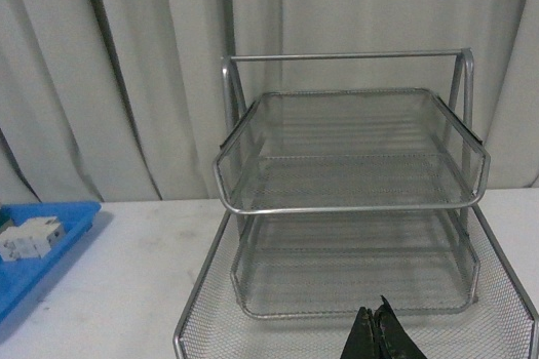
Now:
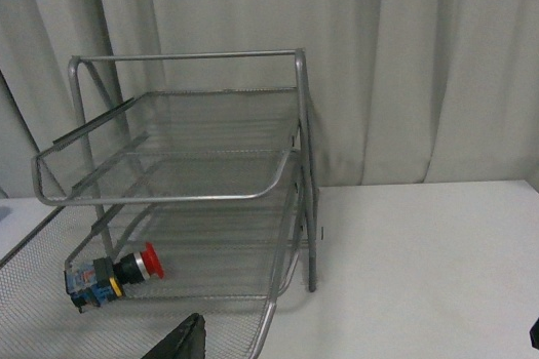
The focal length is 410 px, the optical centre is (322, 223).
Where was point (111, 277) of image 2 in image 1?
moved
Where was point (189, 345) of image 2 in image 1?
on the gripper
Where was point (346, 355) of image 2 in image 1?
out of view
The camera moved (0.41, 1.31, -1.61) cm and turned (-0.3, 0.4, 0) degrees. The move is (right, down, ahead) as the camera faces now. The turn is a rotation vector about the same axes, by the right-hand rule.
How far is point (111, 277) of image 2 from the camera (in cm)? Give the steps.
Same point in image 1: it moved, so can't triangulate
Estimated depth ≈ 39.9 cm
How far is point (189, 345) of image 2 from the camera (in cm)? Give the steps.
Same point in image 1: it moves with the camera, so can't triangulate
Estimated depth ≈ 8.8 cm
